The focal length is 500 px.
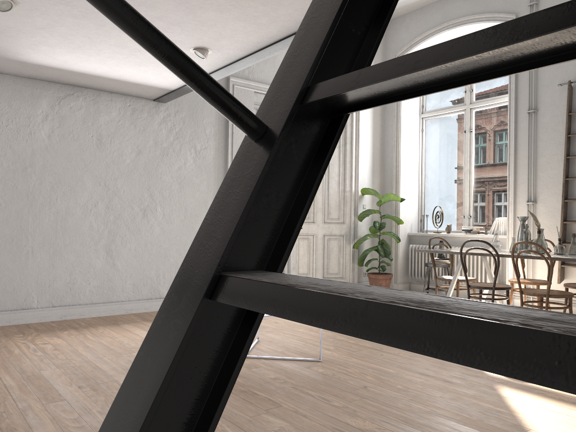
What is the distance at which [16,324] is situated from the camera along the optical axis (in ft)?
16.2

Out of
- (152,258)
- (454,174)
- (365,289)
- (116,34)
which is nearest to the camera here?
(365,289)

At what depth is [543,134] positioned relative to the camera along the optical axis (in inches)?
244

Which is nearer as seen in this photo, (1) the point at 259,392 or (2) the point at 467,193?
(1) the point at 259,392

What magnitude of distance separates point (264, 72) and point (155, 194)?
2.30 meters

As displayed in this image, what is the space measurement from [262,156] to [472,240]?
4.73 m

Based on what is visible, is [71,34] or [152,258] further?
[152,258]

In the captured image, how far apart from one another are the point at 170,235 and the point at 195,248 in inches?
218

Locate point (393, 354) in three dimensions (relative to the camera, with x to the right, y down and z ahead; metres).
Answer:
(0.85, 1.08, 4.02)

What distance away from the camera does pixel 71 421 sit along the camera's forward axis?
256 centimetres

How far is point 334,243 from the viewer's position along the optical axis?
7.77 meters

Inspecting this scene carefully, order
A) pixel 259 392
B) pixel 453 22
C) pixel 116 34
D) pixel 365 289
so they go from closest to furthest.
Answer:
pixel 365 289 → pixel 259 392 → pixel 116 34 → pixel 453 22

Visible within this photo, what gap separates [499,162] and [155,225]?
16.0 feet

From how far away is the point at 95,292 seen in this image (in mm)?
5422

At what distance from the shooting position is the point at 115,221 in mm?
5551

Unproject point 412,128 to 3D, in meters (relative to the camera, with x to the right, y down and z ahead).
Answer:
(2.04, -1.50, 8.15)

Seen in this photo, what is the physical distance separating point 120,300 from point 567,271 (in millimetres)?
5224

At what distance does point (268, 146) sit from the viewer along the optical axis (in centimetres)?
56

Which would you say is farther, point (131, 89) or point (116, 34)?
point (131, 89)

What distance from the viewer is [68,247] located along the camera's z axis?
525 cm

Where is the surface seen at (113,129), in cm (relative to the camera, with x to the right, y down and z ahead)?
(-194, -101, 554)

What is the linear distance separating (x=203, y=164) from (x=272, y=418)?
161 inches

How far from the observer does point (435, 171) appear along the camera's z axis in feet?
26.4
